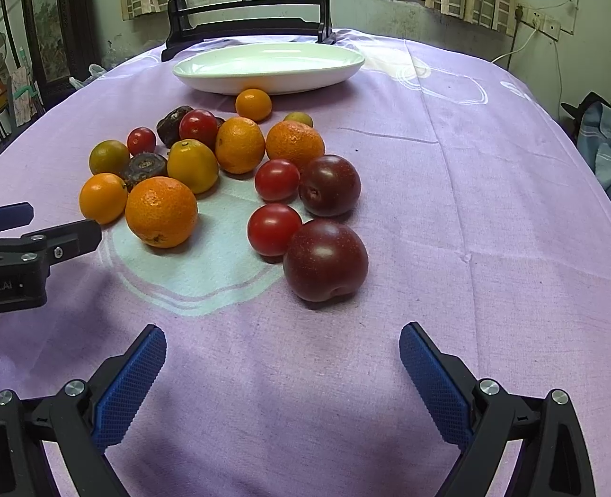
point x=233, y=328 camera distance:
14 cm.
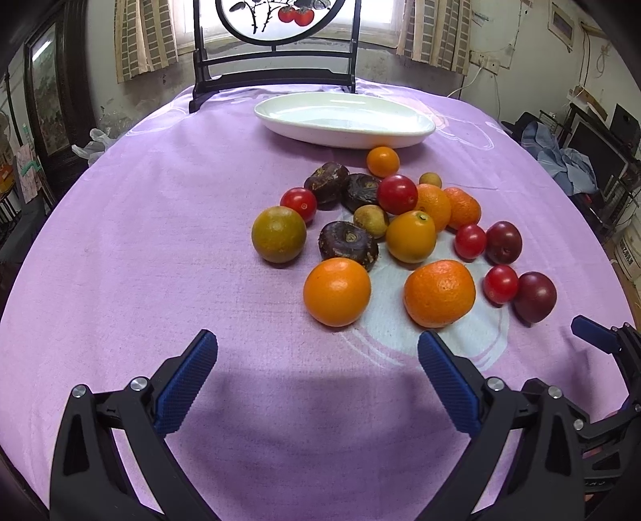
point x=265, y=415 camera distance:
11 cm.
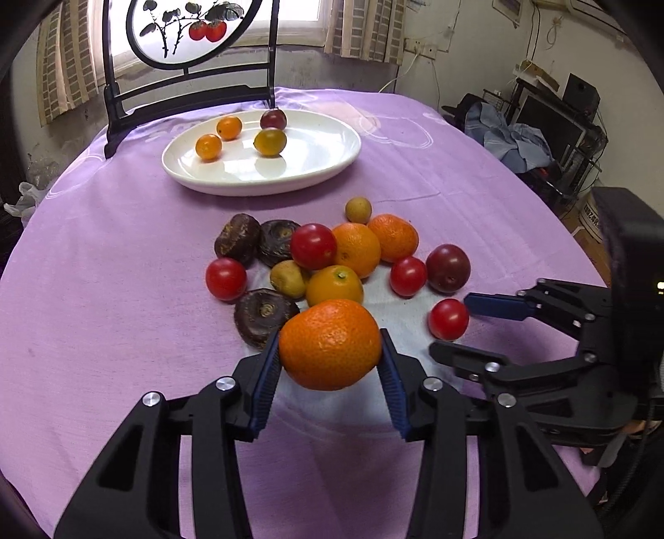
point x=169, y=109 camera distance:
36 cm.
